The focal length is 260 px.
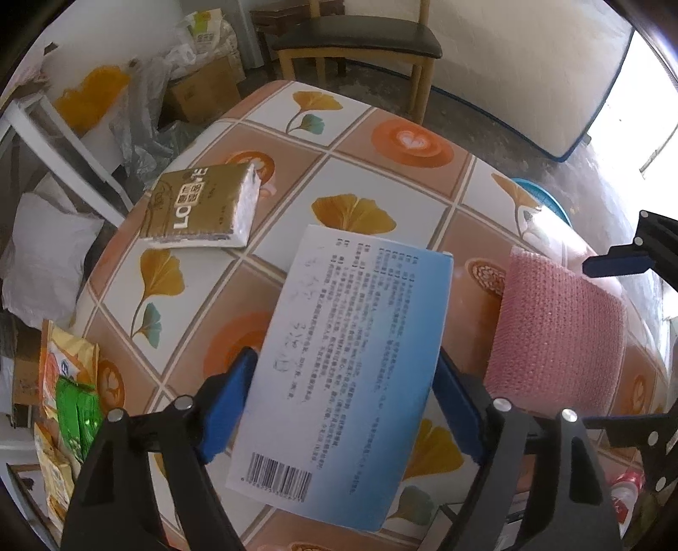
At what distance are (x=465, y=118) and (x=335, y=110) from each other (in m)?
0.995

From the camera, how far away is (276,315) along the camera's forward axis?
4.07 inches

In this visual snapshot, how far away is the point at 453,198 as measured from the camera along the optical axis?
0.152 metres

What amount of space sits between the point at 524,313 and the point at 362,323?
0.265 feet

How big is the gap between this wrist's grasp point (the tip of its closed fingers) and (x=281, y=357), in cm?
4.1

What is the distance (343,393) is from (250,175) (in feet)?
0.428

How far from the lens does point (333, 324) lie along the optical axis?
100 millimetres

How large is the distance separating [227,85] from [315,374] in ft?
4.110

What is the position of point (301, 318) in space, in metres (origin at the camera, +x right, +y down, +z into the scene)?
(-0.015, 0.013, 0.102)

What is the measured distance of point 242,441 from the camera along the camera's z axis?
0.284 ft

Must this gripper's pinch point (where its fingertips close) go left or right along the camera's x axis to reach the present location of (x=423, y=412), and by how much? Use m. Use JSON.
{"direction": "right", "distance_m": 0.032}

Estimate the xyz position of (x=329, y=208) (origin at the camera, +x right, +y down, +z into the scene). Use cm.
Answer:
(-0.6, -4.7, 15.3)

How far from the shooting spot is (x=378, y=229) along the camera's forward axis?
5.76 inches

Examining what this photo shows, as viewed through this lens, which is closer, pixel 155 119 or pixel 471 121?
pixel 155 119

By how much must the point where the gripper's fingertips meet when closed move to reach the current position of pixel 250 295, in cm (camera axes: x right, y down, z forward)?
(-4.8, -2.9, 0.7)

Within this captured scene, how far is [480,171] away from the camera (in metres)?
0.161

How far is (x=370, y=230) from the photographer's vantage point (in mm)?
146

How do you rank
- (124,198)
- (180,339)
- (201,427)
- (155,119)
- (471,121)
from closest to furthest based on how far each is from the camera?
(201,427) < (180,339) < (155,119) < (124,198) < (471,121)

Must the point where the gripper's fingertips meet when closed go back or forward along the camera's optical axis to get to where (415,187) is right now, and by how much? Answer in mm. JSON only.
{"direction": "forward", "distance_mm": 25}

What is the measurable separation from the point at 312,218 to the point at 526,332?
0.133m

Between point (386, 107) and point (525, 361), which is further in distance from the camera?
point (386, 107)

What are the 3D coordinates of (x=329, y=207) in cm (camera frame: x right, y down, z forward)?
(-0.6, -4.7, 15.3)

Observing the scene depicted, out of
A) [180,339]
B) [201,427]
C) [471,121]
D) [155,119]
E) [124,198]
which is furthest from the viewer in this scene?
[471,121]

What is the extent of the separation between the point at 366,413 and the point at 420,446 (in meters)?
0.048

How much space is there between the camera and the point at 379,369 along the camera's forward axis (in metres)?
0.094

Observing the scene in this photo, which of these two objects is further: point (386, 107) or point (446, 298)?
point (386, 107)

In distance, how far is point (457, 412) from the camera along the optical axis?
79 mm
